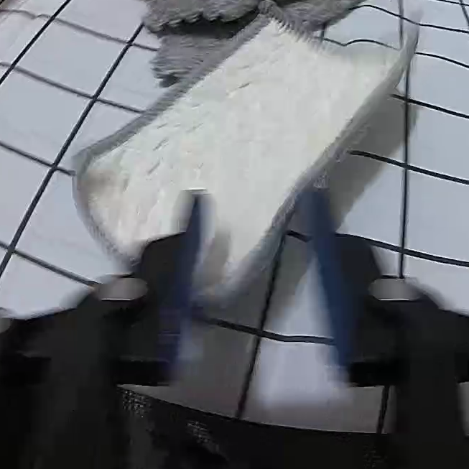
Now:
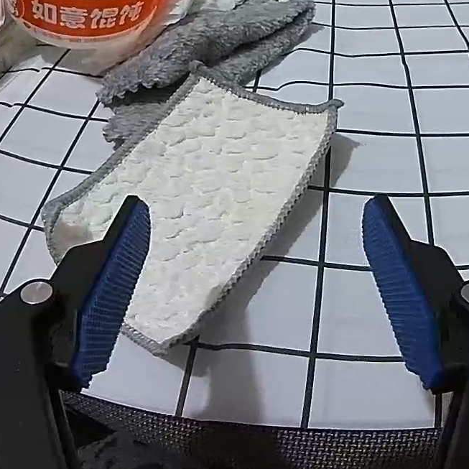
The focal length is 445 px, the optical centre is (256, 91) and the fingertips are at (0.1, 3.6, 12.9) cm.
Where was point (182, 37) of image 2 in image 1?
out of view
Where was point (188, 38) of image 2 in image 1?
out of view
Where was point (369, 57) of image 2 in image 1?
[435, 28]
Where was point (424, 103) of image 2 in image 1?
out of view
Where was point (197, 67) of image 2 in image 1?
[269, 7]
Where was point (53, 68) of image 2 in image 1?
out of view
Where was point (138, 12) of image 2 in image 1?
out of view
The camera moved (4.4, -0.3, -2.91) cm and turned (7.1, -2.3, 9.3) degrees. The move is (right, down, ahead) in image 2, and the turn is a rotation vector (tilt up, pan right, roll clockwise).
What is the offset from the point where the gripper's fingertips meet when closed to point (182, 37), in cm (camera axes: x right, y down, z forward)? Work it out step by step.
Match in image 1: out of view, so can't triangulate
Depth by eye ~ 25.9 cm
Right of the camera = (x - centre x) * depth / focal length = (182 - 256) * 25.9 / 445 = -4.3 cm
Down from the camera = (y - centre y) * depth / focal length = (37 - 91) * 25.9 / 445 = -3.1 cm
Offset = (right, down, depth) - fingertips = (-4.3, -3.1, 25.9) - (0.1, 3.6, 12.9) = (-4.4, -6.7, 13.0) cm
Between the fingers? no
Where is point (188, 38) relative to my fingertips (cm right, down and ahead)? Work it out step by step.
Match in image 1: out of view, so can't triangulate
Depth by eye ~ 26.0 cm
Right of the camera = (x - centre x) * depth / focal length = (188 - 256) * 26.0 / 445 = -4.0 cm
Down from the camera = (y - centre y) * depth / focal length = (38 - 91) * 26.0 / 445 = -3.1 cm
Offset = (right, down, depth) - fingertips = (-4.0, -3.1, 26.0) - (0.1, 3.6, 12.9) = (-4.1, -6.7, 13.1) cm
Between the fingers? no
